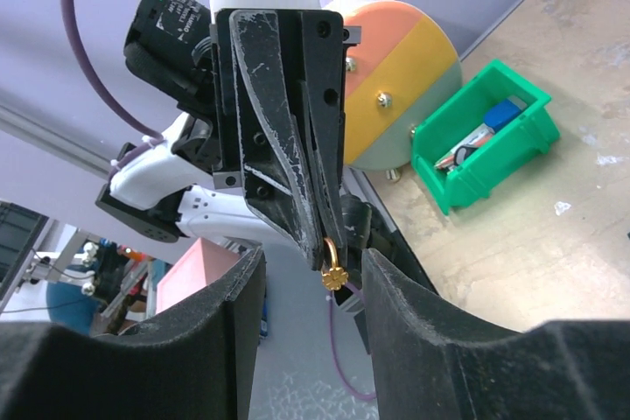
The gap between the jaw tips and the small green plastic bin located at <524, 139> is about 41 centimeters.
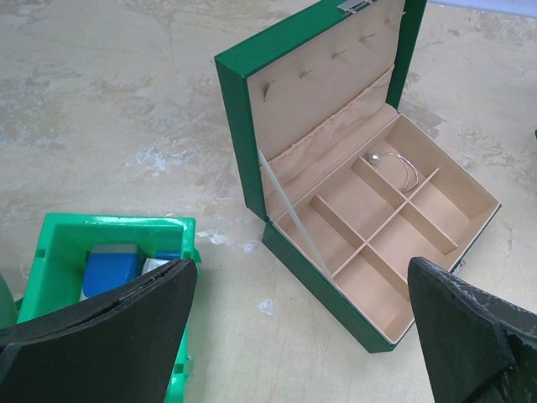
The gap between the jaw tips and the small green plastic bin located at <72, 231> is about 26 centimeters.
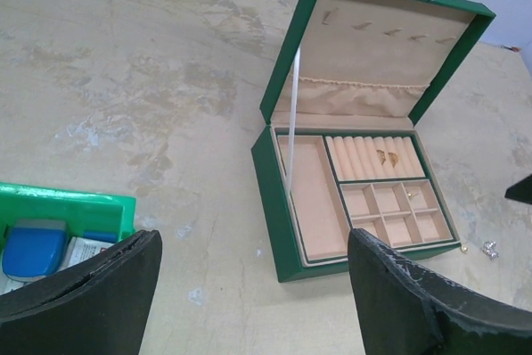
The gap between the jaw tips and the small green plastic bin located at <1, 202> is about 26 centimeters.
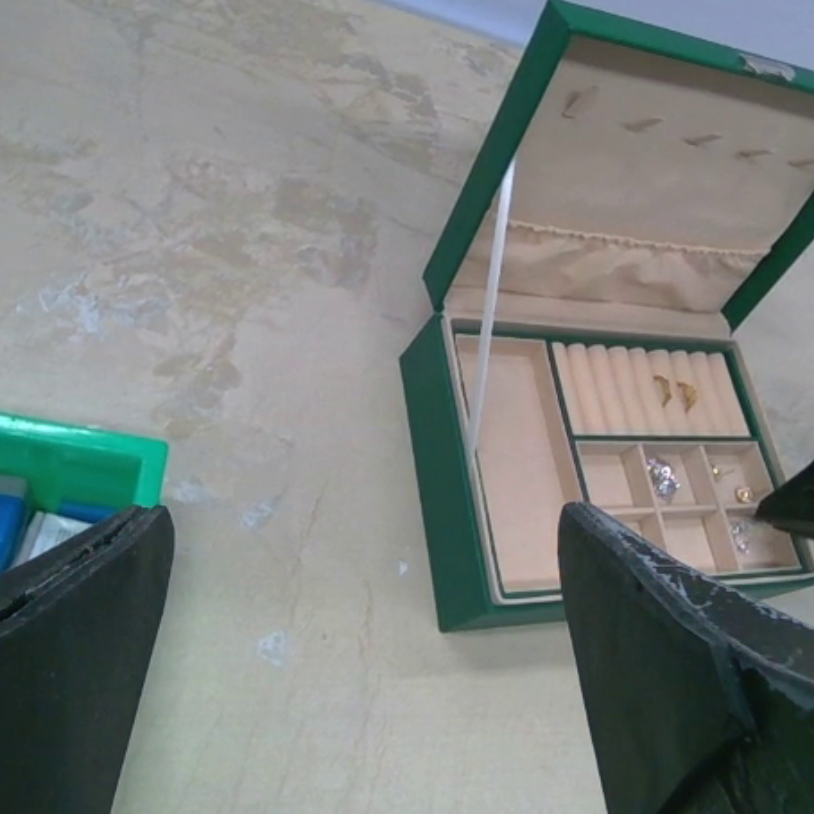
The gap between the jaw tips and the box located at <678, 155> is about 35 centimeters.
